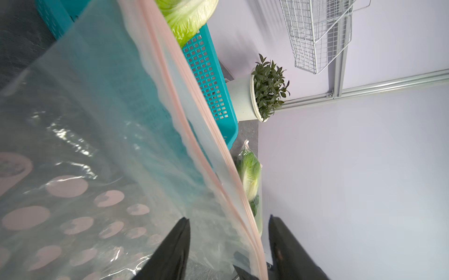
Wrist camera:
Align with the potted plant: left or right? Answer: Right for the potted plant.
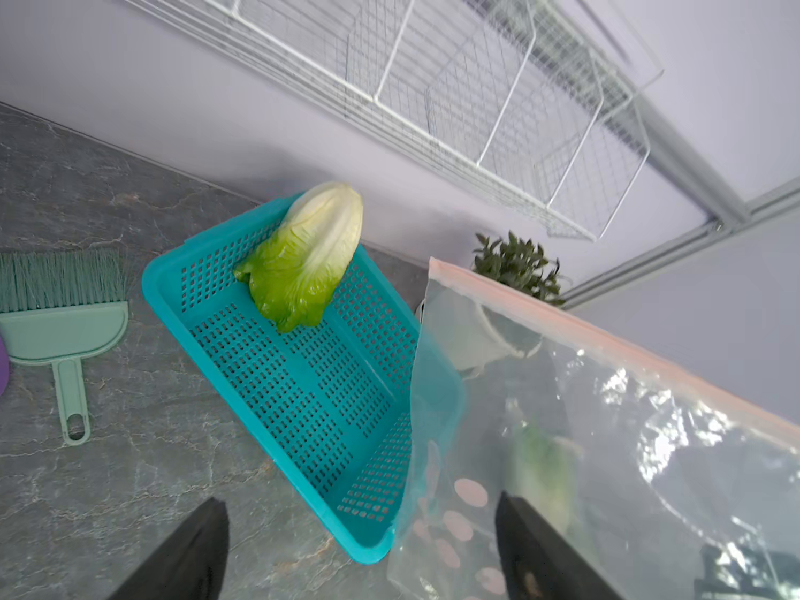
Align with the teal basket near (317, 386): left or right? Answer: Left for the teal basket.
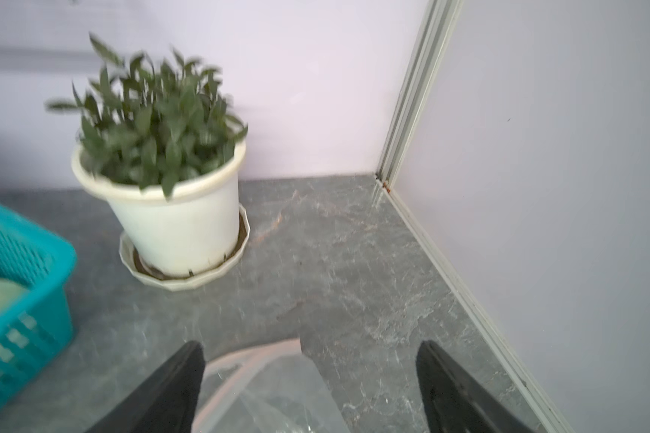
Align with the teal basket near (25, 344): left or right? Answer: Left for the teal basket.
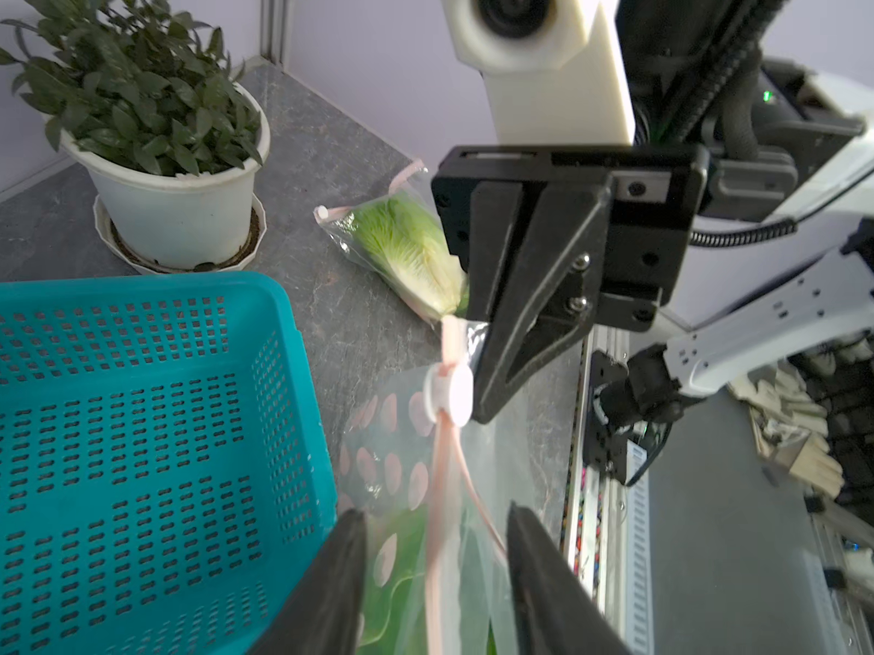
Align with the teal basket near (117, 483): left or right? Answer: Left for the teal basket.
